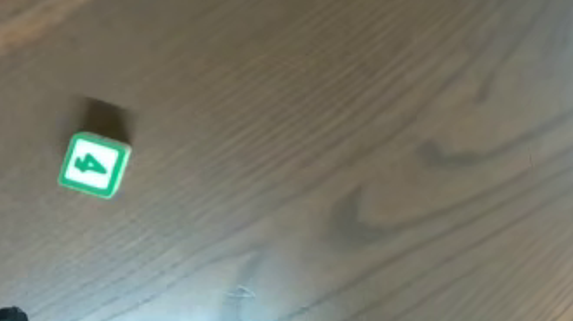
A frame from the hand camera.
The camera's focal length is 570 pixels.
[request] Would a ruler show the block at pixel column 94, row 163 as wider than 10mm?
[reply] Yes
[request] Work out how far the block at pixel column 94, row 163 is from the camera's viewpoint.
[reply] Roughly 30.7cm.
